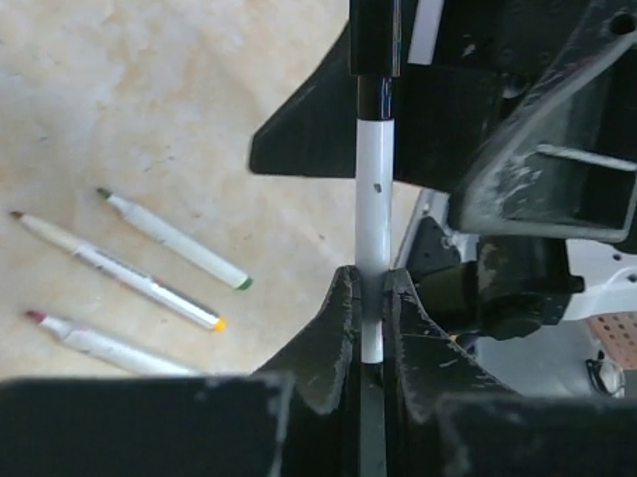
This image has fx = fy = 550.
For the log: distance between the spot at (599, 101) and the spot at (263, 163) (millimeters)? 109 millimeters
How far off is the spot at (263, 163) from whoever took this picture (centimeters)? 17.1 centimeters
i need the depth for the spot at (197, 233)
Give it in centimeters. 36.4 centimeters
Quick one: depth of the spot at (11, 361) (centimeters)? 27.1 centimeters
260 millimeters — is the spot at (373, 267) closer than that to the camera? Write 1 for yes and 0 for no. 1
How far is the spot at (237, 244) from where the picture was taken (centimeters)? 38.7 centimeters
